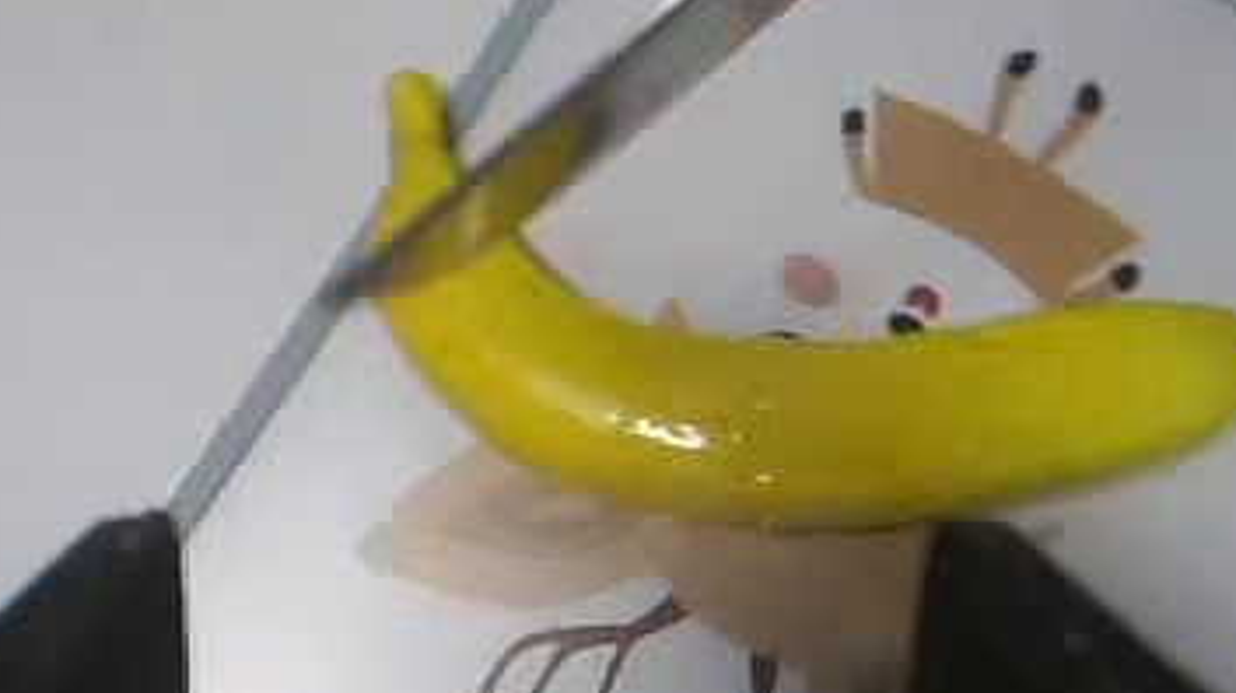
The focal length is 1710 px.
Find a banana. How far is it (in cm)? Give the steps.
Location: (789, 435)
Edge pixels: (412, 362), (1210, 439)
Apparent size = √((1210 − 412)² + (439 − 362)²) = 802 px
Physical size ≈ 15.0 cm
Depth = focal length × physical size ÷ apparent size = 1710 × 15.0 ÷ 802 = 32.0 cm
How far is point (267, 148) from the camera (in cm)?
38.1
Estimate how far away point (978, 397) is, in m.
0.315
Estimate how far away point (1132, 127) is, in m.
0.362
